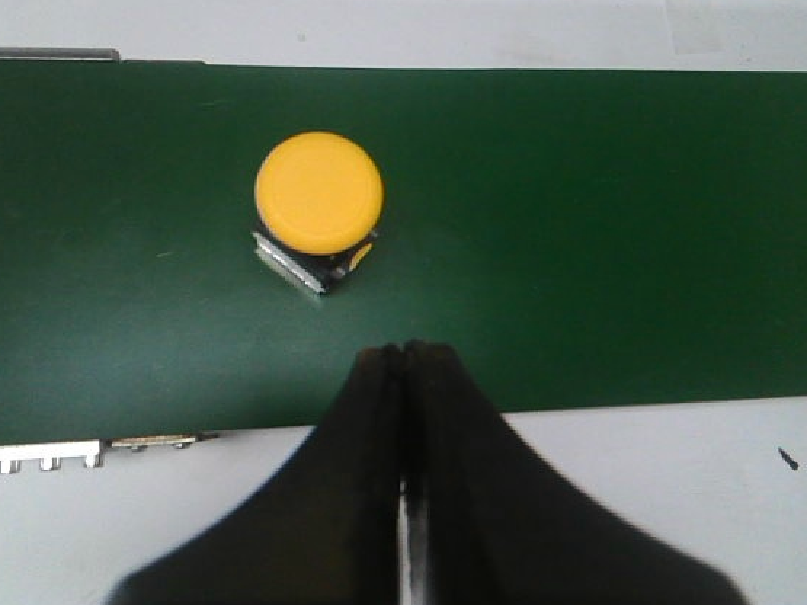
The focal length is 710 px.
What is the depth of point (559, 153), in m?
0.310
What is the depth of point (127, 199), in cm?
27.9
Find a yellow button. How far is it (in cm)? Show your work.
Position in the image: (317, 186)
Endpoints: (255, 193), (383, 193)
Apparent size = 383 - 255 = 128 px
Real size ≈ 3.7 cm
Depth = focal length * real size / apparent size = 710 * 3.7 / 128 = 20.5 cm
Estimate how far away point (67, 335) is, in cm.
26.4
